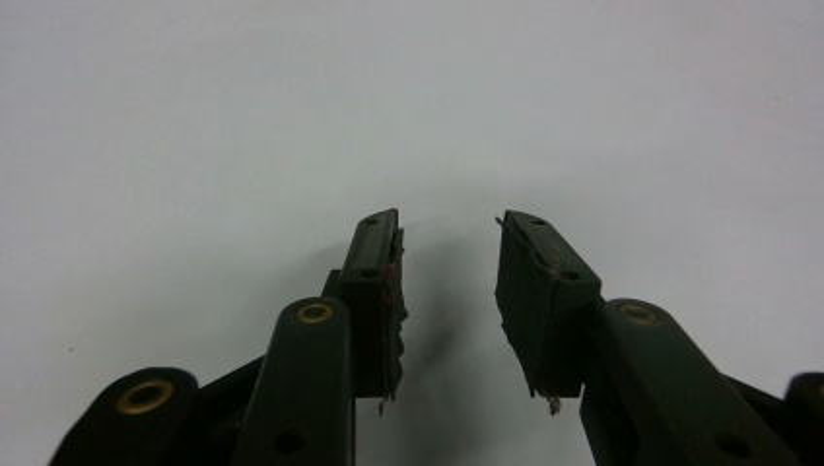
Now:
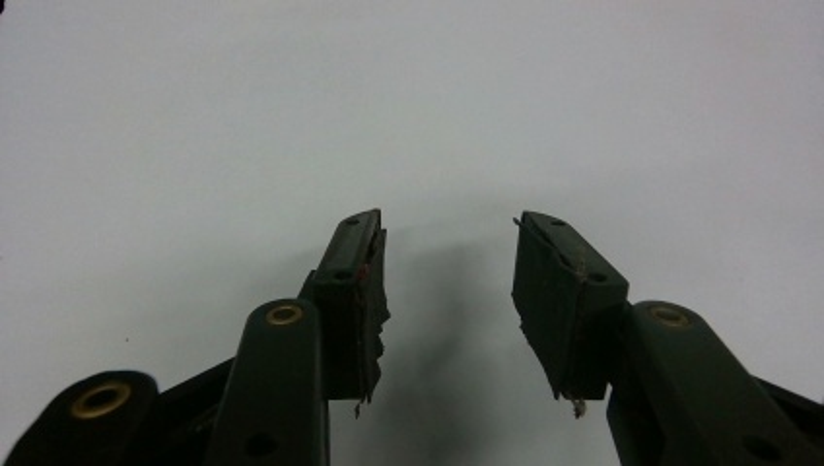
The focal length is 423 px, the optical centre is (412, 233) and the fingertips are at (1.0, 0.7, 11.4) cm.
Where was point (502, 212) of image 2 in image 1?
[490, 206]
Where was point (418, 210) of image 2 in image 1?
[411, 206]
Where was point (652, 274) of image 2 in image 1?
[629, 267]
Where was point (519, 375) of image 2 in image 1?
[505, 374]
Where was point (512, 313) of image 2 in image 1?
[495, 312]
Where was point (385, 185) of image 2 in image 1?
[378, 179]
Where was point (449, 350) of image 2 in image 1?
[439, 350]
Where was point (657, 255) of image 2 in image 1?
[634, 247]
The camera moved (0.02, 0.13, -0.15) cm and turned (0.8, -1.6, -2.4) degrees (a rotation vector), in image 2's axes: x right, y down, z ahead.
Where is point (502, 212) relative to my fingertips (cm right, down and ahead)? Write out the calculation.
Same point in image 1: (490, 206)
Lens distortion: small
Corrected for the turn = (490, 206) rotated by (-0.8, 1.6, 2.4) degrees = (503, 215)
Disparity in y = 215 - 212 = 3 px, too small to triangulate
Depth ≈ 14.4 cm
Right of the camera = (x - centre x) · depth / focal length = (502 - 412) · 14.4 / 423 = 3.1 cm
Down from the camera = (y - centre y) · depth / focal length = (212 - 233) · 14.4 / 423 = -0.7 cm
From the fingertips = (right, down, depth) - fingertips = (3.1, -0.7, 14.4) - (1.0, 0.7, 11.4) = (2.1, -1.4, 3.0) cm
Between the fingers? no
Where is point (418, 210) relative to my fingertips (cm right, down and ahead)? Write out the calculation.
Same point in image 1: (411, 206)
Lens distortion: small
Corrected for the turn = (411, 206) rotated by (-0.8, 1.6, 2.4) degrees = (424, 212)
Disparity in x = 424 - 418 = 6 px, too small to triangulate
Depth ≈ 14.6 cm
Right of the camera = (x - centre x) · depth / focal length = (418 - 412) · 14.6 / 423 = 0.2 cm
Down from the camera = (y - centre y) · depth / focal length = (210 - 233) · 14.6 / 423 = -0.8 cm
From the fingertips = (right, down, depth) - fingertips = (0.2, -0.8, 14.6) - (1.0, 0.7, 11.4) = (-0.8, -1.5, 3.2) cm
Between the fingers? no
